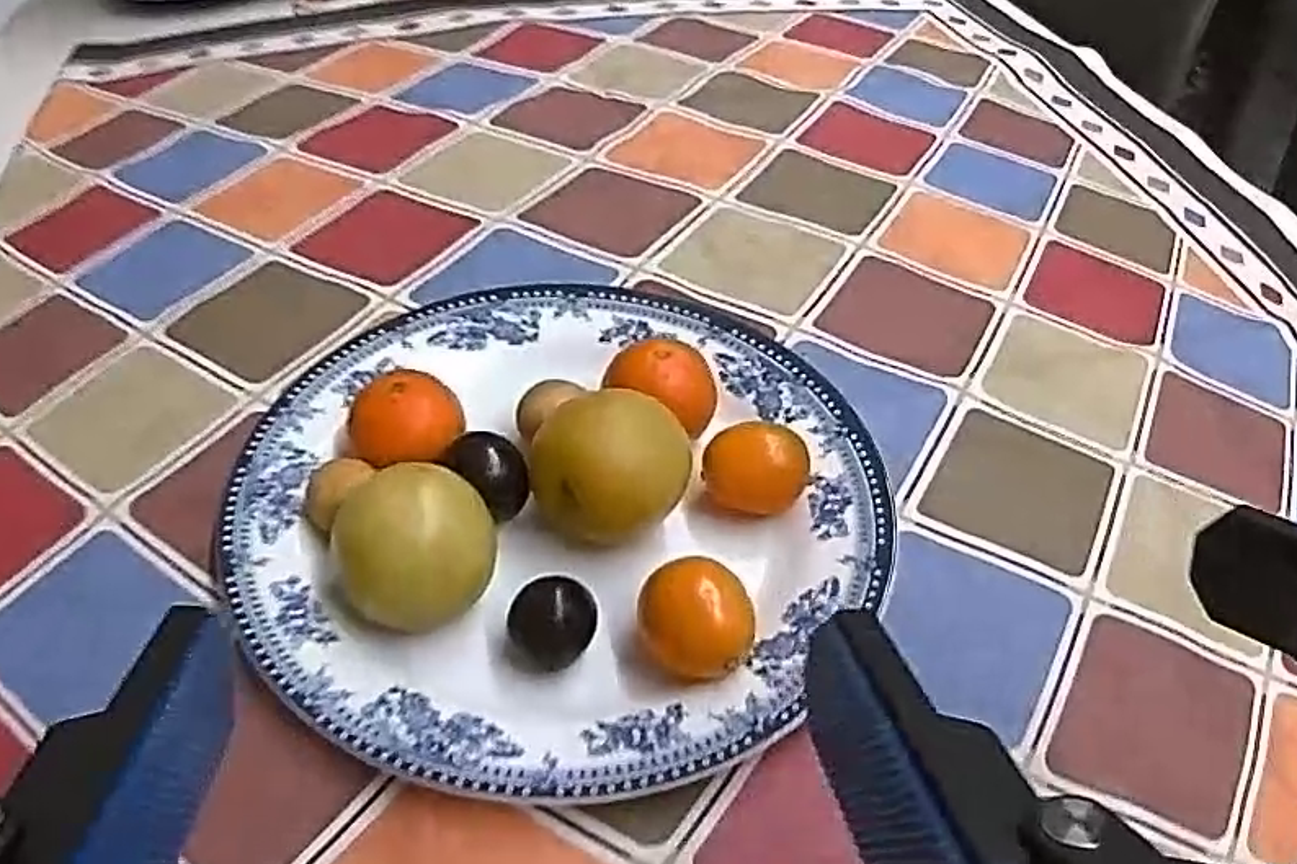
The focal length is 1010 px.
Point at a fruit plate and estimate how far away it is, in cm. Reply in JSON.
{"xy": [453, 711], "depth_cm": 26.5}
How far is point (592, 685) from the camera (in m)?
0.28
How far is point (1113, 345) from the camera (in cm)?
39.0
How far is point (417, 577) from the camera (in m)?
0.28
